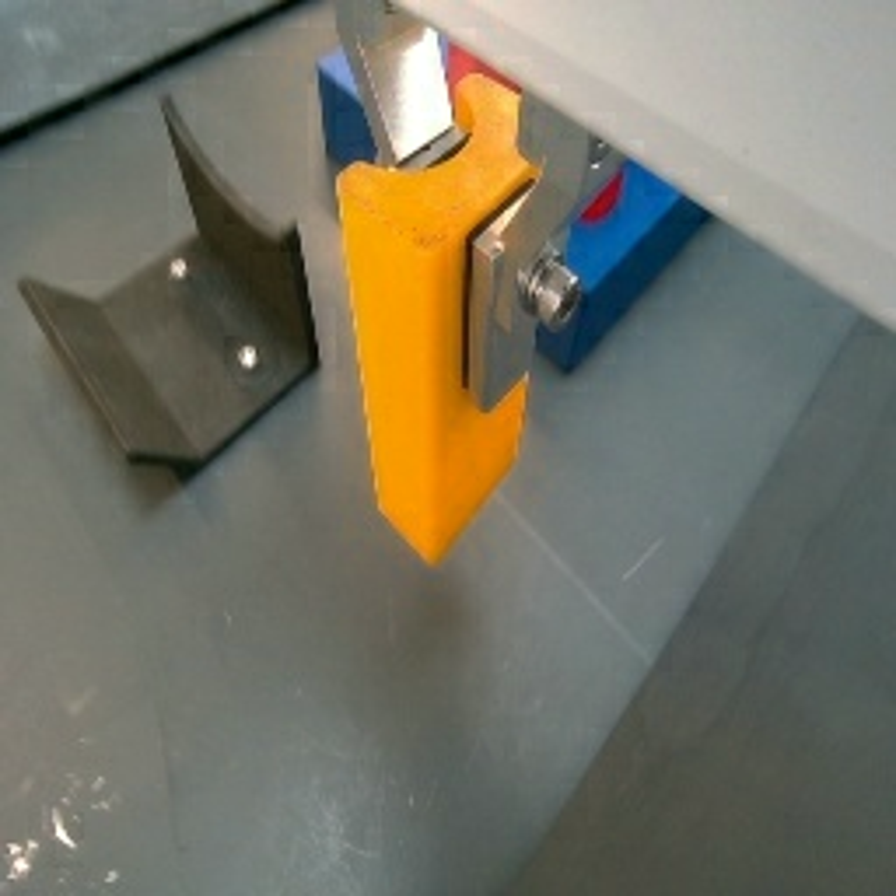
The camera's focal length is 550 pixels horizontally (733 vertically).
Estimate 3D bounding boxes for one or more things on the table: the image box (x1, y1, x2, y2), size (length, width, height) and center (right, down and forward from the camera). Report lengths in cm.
1. black plastic bracket: [21, 98, 318, 469], [11.8, 10.5, 6.1], [-14.9, -5.6, 28.8] cm

